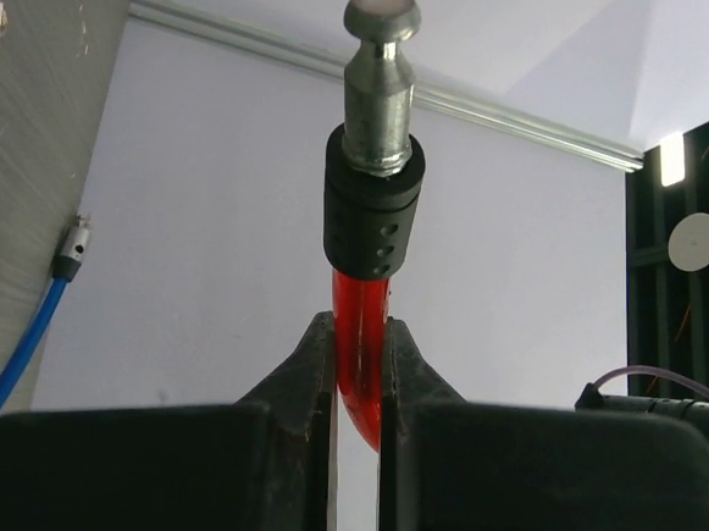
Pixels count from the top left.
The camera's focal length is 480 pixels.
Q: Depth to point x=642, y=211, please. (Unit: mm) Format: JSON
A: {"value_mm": 2140}
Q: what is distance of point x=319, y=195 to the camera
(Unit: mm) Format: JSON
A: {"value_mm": 733}
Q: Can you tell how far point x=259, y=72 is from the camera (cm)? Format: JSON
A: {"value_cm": 73.9}
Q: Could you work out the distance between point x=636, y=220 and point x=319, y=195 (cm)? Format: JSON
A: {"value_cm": 195.9}
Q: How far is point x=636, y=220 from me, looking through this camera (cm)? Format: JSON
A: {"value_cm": 215.4}
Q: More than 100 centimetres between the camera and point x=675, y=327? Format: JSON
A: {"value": true}
